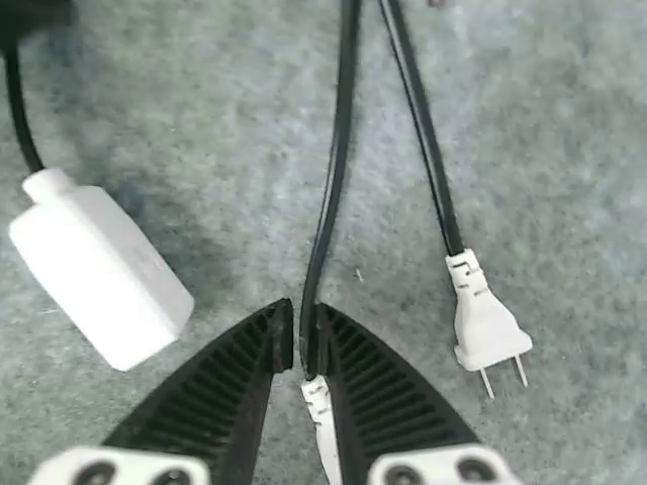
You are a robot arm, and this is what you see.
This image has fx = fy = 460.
Q1. What's the grasp width for the socket block (cm)? No need to be exact. Leave out the unit.
A1. 3

Q2. The socket block — how long is it (cm)? No need to be exact. Leave out the unit.
A2. 6

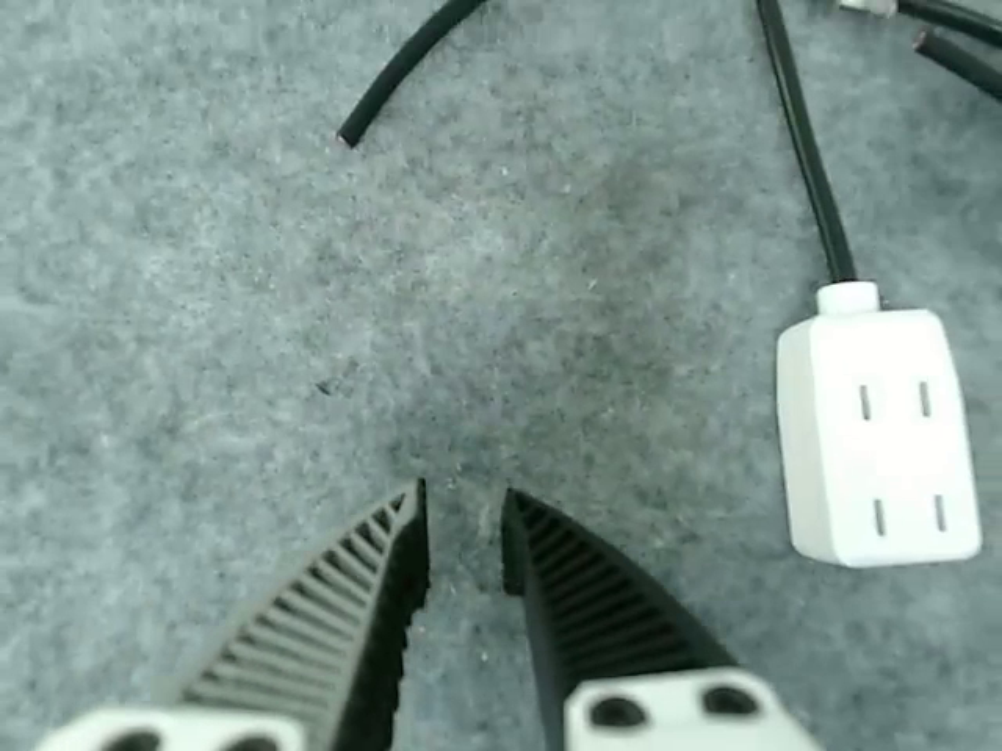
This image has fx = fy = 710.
Q3. The socket — how long is it (cm)? No need to be exact. Leave out the unit.
A3. 5

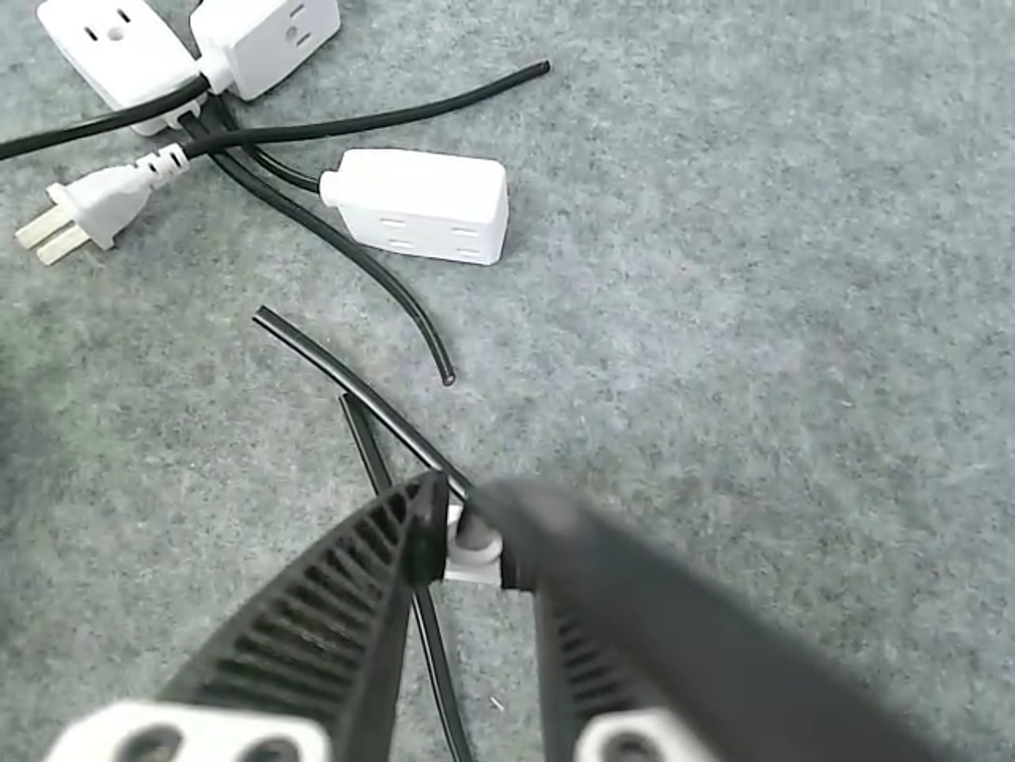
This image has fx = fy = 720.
Q4. The long socket — how long is it (cm)? No need to be exact. Leave out the unit.
A4. 6

